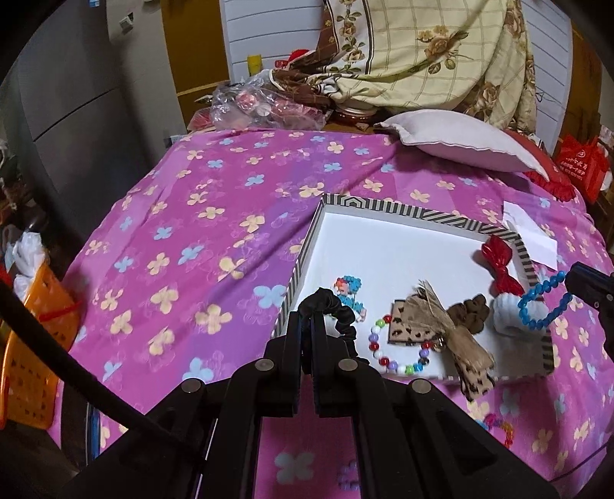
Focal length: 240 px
[request] Quick one: depth of the black scrunchie @ 326,307? Answer in mm.
[reply] About 125 mm.
[request] What's the 3D distance the black scrunchie @ 326,307 to point 426,387? Answer in mm.
[reply] ~70 mm
[request] Can you tell how far point 439,222 is from the camera? Answer in mm.
[reply] Somewhere near 304 mm.
[request] distance from camera to point 119,322? Answer in mm.
[reply] Its depth is about 231 mm.
[request] I'd like the distance from the camera to point 430,184. Answer in mm.
[reply] 408 mm, roughly.
